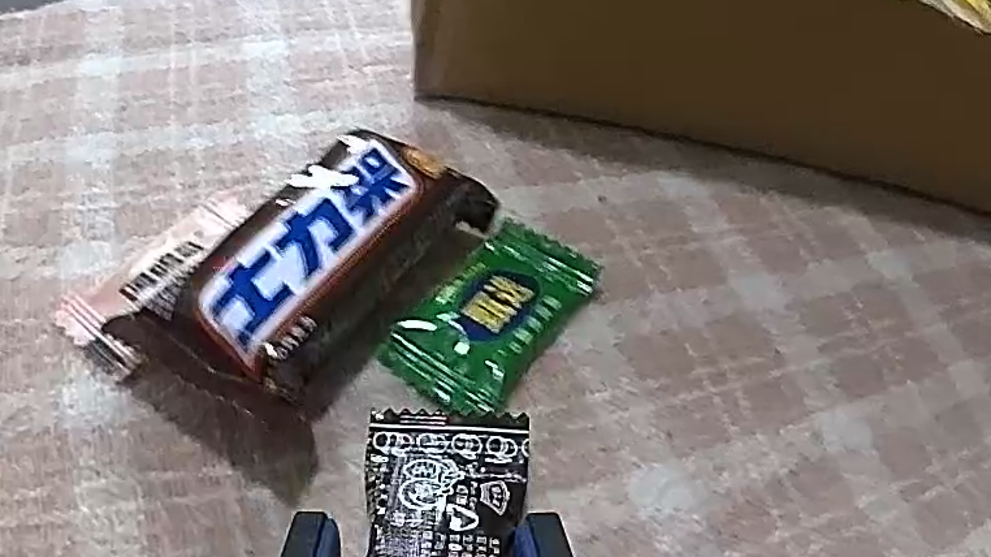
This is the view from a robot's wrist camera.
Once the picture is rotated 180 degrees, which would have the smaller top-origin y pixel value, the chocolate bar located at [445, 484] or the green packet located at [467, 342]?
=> The chocolate bar
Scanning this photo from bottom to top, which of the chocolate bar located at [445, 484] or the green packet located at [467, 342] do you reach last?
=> The green packet
